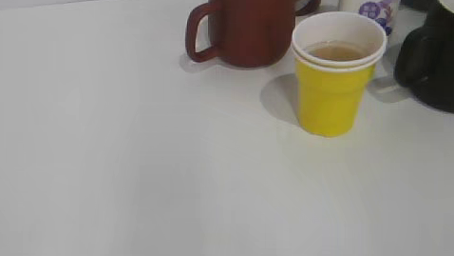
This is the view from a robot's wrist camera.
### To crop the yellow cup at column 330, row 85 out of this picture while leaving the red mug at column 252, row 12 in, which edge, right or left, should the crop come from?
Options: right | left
right

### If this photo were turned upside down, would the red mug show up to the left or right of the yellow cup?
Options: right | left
right

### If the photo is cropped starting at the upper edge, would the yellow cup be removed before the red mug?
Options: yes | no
no

